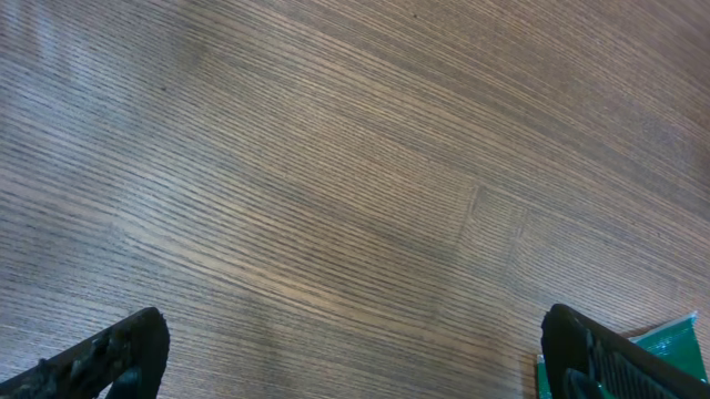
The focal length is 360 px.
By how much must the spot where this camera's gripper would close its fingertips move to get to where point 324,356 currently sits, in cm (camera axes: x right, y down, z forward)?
(-1.5, 4.5, 8.7)

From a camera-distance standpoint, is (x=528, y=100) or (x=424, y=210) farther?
(x=528, y=100)

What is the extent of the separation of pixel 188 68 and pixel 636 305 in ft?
1.02

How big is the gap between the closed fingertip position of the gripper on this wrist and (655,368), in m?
0.06

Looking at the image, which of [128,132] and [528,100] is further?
[528,100]

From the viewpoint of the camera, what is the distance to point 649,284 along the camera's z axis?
244 millimetres

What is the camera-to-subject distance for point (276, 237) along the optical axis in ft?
0.59

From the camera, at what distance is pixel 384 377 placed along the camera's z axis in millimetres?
190

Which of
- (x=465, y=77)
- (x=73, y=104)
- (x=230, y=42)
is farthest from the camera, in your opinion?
(x=465, y=77)

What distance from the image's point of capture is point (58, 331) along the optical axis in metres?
0.15

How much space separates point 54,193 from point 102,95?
0.159 feet

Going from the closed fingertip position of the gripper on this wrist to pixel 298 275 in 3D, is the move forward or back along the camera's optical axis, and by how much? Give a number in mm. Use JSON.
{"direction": "forward", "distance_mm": 87}

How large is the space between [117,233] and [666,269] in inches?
13.34

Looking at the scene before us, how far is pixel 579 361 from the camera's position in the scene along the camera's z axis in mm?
76

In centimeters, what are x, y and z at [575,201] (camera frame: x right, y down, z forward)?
(14.3, 0.0, 23.3)

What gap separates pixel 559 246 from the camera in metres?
0.23

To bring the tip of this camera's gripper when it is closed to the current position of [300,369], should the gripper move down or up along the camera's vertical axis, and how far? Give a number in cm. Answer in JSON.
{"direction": "down", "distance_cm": 5.1}

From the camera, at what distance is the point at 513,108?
0.23m

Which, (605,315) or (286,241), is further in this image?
(605,315)

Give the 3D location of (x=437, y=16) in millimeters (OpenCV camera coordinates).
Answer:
(49, -112, 217)

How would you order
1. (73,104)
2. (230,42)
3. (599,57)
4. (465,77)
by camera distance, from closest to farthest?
(73,104)
(230,42)
(465,77)
(599,57)

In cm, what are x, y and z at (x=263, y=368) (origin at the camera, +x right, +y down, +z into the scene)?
(-4.5, 8.2, 17.4)

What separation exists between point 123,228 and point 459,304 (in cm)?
17.6

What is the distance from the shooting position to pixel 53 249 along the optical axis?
154mm

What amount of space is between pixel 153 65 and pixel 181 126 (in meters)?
0.03

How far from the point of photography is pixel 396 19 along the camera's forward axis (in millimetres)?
210

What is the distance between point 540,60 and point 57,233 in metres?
0.28
